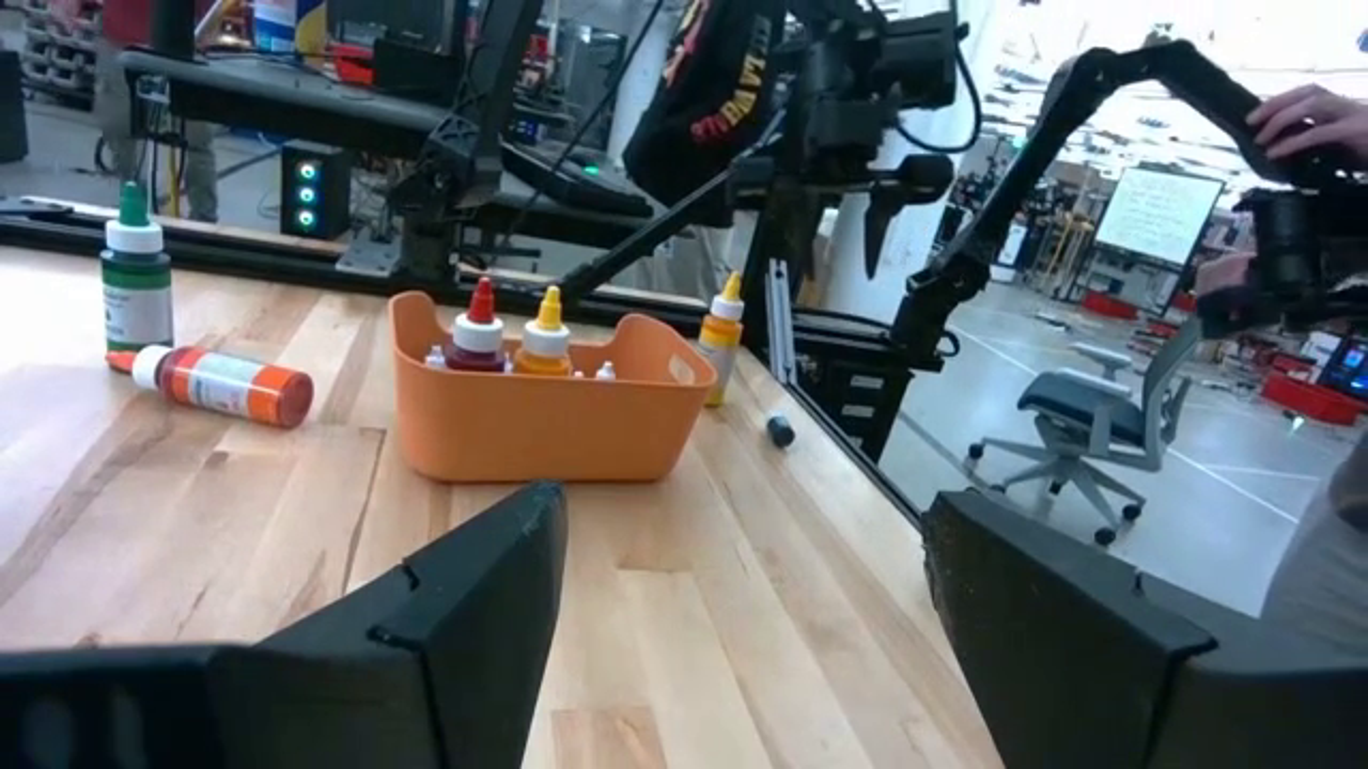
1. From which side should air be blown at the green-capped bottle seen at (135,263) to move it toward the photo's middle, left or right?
left
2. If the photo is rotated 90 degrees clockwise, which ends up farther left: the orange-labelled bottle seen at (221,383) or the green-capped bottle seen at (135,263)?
the orange-labelled bottle
